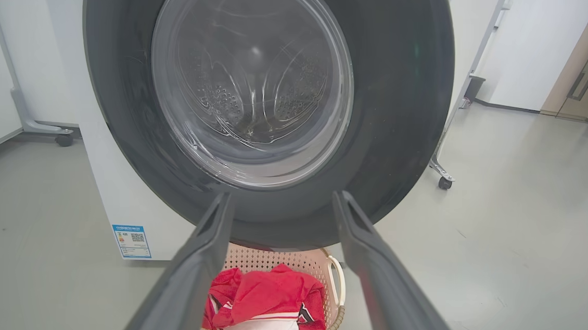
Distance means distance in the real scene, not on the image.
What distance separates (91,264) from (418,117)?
67.5 cm

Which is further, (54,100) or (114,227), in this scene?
(54,100)

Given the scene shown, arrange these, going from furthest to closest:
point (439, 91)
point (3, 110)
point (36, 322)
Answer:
point (3, 110), point (36, 322), point (439, 91)

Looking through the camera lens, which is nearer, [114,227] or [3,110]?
[114,227]

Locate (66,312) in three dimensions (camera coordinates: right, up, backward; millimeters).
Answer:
(-417, -272, -419)

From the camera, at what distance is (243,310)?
1.434 ft

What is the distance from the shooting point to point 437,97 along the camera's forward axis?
10.44 inches

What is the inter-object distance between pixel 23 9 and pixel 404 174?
1211 millimetres

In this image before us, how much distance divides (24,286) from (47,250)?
9.1cm

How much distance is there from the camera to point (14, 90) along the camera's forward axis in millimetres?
843

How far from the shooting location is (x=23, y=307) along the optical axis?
0.401 meters

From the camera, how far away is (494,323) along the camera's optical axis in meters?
0.542

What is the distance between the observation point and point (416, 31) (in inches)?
10.12

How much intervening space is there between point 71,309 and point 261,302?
35.6 cm

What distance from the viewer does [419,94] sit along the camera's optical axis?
275 millimetres

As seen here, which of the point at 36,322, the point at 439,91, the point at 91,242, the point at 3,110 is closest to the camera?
the point at 439,91

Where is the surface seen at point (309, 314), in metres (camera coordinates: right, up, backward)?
(0.031, -0.286, -0.475)

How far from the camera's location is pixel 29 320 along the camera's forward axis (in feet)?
1.270

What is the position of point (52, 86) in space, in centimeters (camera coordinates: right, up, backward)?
(-88.2, 29.2, -86.0)

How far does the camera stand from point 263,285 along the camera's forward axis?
0.480 metres

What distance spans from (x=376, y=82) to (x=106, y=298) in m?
0.608

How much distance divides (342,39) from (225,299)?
18.36 inches

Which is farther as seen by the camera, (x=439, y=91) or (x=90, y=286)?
(x=90, y=286)
